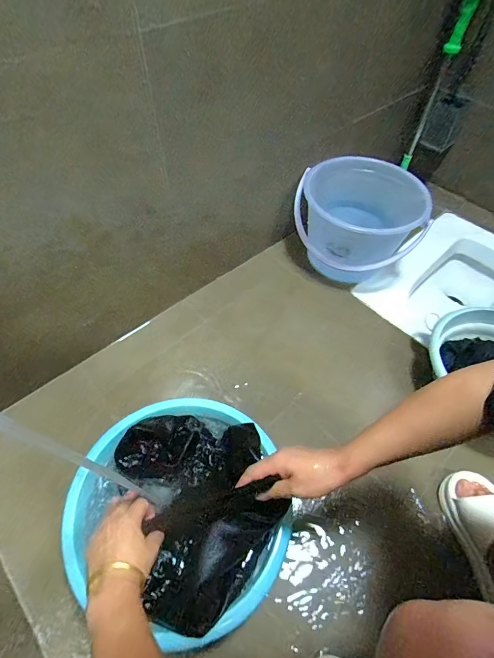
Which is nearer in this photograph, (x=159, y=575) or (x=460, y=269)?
(x=159, y=575)

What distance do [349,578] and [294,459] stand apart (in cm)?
31.7

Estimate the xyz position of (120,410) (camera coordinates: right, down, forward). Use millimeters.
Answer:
(-281, 180, 793)

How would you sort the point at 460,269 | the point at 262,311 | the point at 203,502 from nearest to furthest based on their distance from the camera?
the point at 203,502, the point at 262,311, the point at 460,269

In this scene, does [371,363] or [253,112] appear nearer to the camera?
[253,112]

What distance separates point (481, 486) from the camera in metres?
0.633

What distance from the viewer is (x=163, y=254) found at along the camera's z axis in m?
0.855

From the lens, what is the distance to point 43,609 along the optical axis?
57.9cm

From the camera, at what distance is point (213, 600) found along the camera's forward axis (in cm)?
49.3

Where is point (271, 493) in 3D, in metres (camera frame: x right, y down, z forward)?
(0.031, 0.207, 0.450)

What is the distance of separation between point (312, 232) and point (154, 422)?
1.988ft

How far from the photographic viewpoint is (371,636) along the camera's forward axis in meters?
0.548

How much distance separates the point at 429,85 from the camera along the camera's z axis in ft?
3.311

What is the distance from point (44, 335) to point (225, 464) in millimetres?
456

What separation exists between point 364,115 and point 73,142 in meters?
0.810

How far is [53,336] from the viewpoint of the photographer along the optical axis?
755 mm

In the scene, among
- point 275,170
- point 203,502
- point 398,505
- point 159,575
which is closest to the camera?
point 159,575

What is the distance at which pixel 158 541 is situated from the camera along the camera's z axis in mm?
475

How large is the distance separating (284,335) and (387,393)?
0.279m

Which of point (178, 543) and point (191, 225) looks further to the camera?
point (191, 225)

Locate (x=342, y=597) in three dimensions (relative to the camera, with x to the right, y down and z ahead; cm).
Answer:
(15.4, 43.7, 58.0)

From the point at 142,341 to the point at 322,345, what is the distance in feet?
1.477

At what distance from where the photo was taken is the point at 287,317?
94.4 centimetres
